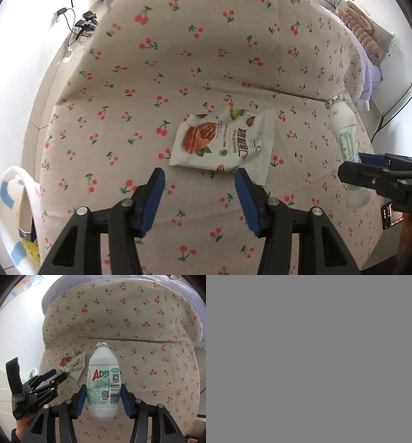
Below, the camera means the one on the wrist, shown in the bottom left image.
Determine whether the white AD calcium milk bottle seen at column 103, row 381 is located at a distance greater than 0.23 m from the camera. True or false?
False.
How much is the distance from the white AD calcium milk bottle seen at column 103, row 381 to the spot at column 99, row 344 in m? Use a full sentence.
In the real scene, the white AD calcium milk bottle seen at column 103, row 381 and the spot at column 99, row 344 are separated by 0.052 m, point to point.
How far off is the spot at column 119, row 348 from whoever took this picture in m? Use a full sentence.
From the viewpoint of this photo, the spot at column 119, row 348 is 0.189 m away.
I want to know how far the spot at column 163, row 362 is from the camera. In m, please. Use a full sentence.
In camera coordinates, the spot at column 163, row 362 has a depth of 0.147 m.
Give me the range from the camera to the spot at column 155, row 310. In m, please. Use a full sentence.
The distance between the lens and the spot at column 155, row 310 is 0.105 m.
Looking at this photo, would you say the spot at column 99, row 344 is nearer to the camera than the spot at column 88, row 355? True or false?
True.
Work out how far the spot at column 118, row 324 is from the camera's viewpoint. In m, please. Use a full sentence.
The spot at column 118, row 324 sits 0.144 m from the camera.
